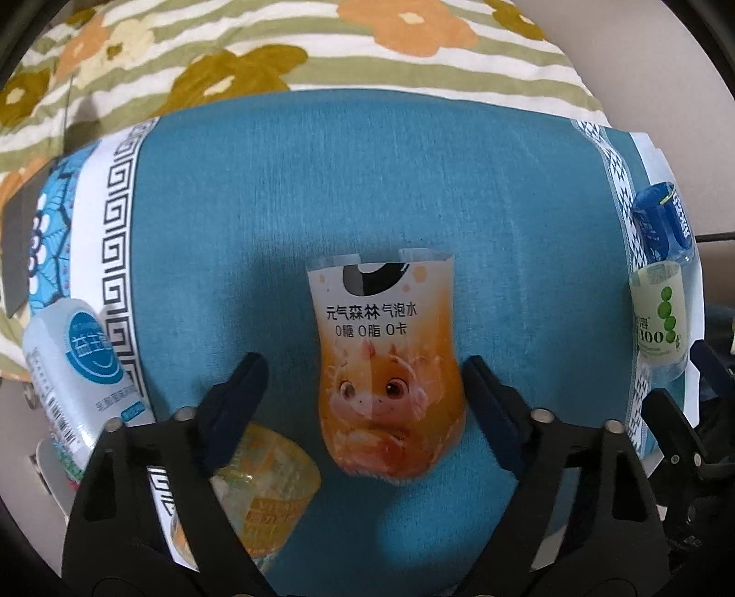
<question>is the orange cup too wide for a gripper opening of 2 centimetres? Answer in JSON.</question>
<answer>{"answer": true}</answer>
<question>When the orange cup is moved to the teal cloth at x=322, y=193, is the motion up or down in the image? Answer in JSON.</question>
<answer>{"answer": "up"}</answer>
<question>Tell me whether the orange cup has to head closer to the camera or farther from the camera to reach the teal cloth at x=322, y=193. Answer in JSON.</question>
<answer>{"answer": "farther"}</answer>
